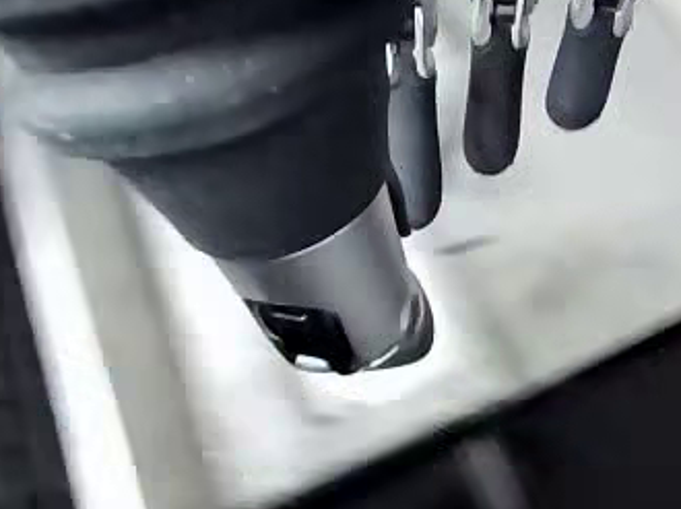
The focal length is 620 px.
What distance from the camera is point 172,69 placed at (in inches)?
2.14

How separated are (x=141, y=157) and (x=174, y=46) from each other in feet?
0.04

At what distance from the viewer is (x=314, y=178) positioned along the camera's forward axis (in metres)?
0.07

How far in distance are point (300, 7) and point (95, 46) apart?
17 millimetres

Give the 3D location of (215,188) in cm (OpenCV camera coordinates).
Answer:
(-1.3, -0.7, 6.5)

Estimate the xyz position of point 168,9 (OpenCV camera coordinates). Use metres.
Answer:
(-0.013, -0.019, 0.049)

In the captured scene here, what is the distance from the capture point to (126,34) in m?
0.05

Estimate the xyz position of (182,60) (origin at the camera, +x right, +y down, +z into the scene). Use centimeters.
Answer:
(-1.3, -1.7, 5.4)

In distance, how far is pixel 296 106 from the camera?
58mm

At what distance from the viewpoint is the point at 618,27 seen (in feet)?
0.44

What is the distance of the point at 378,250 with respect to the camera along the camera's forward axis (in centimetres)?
8.8

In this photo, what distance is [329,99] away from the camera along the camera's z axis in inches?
2.34

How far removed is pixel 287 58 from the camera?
0.176ft

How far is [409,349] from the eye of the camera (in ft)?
0.36
